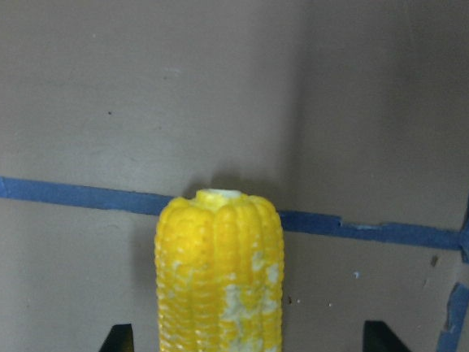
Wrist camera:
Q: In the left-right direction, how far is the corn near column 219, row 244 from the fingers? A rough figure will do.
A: 0.01 meters left.
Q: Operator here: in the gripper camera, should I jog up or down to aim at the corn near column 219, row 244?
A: Up.
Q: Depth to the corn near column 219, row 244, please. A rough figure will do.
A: 0.13 meters.
